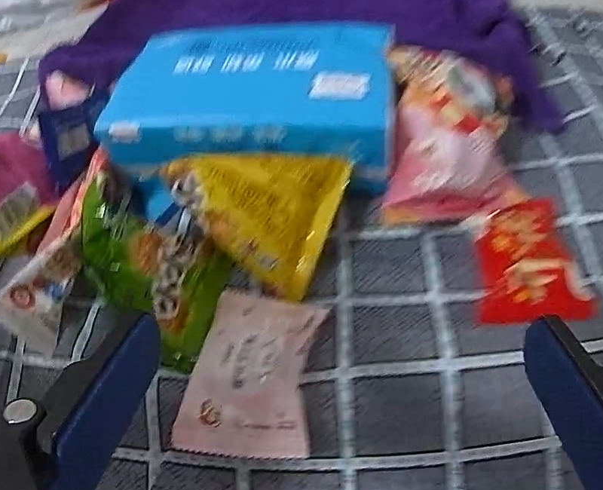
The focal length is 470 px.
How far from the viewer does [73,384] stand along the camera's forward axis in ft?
0.26

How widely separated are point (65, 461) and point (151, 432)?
13.2 cm

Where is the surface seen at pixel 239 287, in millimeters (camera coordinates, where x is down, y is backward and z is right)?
(21, -224, -30)

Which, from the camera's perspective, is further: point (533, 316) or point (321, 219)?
point (321, 219)

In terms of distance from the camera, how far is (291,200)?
21.1 centimetres

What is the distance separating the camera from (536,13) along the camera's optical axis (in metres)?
0.32

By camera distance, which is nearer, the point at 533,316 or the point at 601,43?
the point at 533,316

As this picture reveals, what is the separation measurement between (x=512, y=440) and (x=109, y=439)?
0.505ft

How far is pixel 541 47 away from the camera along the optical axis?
0.30 meters

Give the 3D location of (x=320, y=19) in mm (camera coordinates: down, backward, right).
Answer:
(-182, -346, 14)

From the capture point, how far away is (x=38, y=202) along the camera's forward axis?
235 millimetres

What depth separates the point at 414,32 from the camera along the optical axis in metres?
0.32

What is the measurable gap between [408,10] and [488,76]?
16.1cm

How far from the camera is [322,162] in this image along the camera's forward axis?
0.22m

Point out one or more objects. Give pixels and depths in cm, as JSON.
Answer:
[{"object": "green foil packet", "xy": [144, 268], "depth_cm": 19.4}, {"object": "pale pink flat sachet", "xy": [250, 366], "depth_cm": 17.7}, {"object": "small red flat packet", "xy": [528, 262], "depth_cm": 18.6}, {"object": "light-blue rectangular cardboard box", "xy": [250, 95], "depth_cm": 21.7}, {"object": "grey white-checked bedspread", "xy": [408, 427], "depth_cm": 17.5}, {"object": "yellow crinkled foil packet", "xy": [273, 209], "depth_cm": 20.9}]

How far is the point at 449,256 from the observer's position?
0.722 feet

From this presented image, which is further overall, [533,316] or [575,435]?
[533,316]

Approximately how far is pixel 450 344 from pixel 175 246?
128mm
